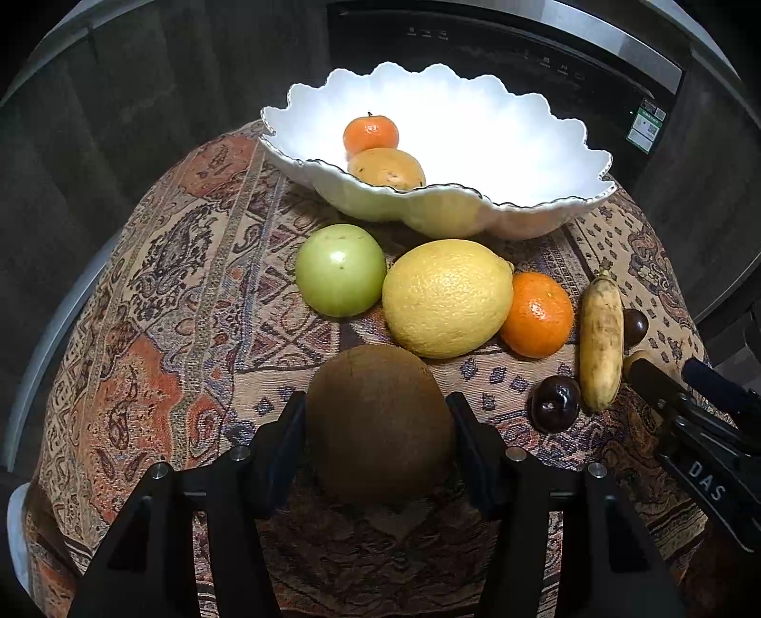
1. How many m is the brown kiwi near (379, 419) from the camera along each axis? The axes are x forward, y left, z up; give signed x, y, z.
(0.086, -0.001, -0.029)
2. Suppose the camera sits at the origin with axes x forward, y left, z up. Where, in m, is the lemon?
(0.114, -0.028, 0.012)
